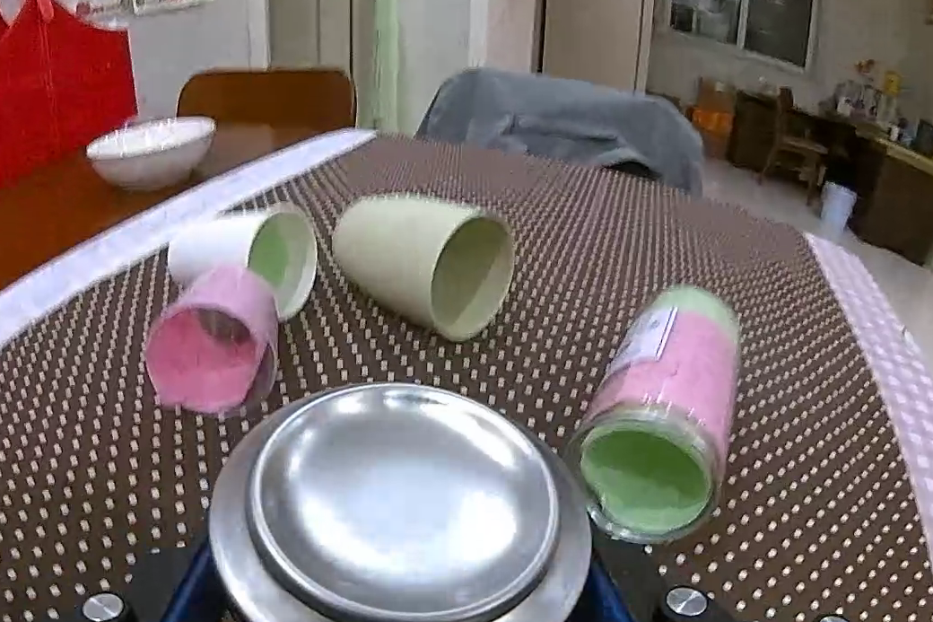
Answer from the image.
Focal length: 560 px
Planning a pinch grasp: is the pale green cup located at [432, 260] narrower than the 20 centimeters finger gap? Yes or no? Yes
longest dimension the pale green cup located at [432, 260] Around 12.0 centimeters
Which is closer to the camera if you compare the pink cup located at [213, 346] and the white cup located at [273, 244]? The pink cup
How far is the pale green cup located at [432, 260] from where the picture was taken? Around 29.8 centimeters
How far is the pink cup located at [213, 346] located from the white cup located at [273, 244]? Around 8.7 centimeters
